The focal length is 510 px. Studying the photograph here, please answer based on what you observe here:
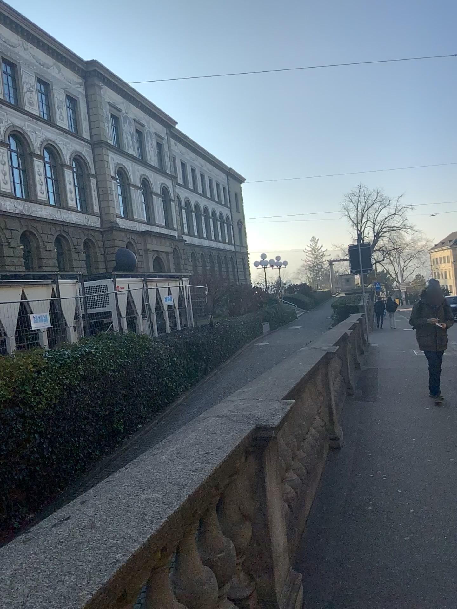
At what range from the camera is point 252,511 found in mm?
2318

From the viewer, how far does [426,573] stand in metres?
2.87

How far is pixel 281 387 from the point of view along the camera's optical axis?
319 cm

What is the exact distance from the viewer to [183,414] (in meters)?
2.44

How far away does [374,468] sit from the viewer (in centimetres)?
468

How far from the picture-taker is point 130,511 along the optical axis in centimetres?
128

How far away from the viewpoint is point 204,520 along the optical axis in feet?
6.29

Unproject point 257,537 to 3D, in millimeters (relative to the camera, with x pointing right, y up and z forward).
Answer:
(135, -1092, 2303)

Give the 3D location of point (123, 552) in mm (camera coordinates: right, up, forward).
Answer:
(-224, -548, 1091)

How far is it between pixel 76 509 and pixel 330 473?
3.70 meters

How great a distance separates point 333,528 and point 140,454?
7.26 ft

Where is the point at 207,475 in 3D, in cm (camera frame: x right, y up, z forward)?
(-7, -57, 162)

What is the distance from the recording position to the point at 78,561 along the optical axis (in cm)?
104

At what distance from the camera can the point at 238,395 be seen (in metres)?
2.82
